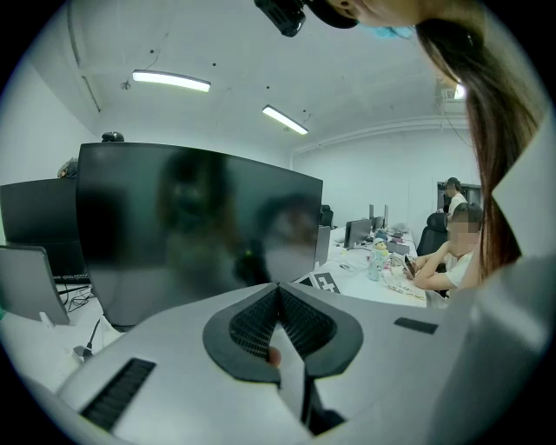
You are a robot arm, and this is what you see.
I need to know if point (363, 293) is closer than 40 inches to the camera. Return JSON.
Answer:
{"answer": true}
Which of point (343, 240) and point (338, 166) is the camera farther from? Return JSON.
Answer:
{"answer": "point (338, 166)"}
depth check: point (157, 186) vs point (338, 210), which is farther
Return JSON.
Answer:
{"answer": "point (338, 210)"}
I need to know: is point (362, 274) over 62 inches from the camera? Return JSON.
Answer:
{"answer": false}
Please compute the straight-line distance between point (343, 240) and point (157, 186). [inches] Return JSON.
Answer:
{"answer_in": 59.2}
